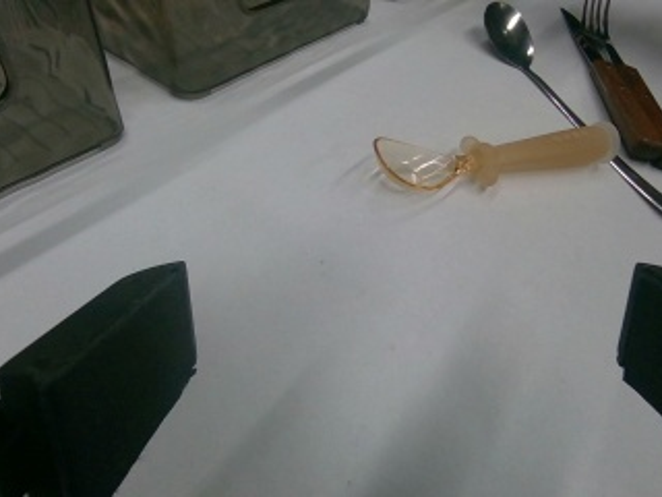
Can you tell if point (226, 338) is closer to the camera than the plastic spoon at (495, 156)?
Yes
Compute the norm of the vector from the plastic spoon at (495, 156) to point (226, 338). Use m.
My estimate is 0.139 m.
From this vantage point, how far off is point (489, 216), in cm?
Approximately 18.7 cm.
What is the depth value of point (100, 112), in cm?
I'd estimate 17.7 cm.
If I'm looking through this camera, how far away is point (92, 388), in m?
Estimated at 0.063 m.
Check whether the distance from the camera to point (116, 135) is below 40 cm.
Yes
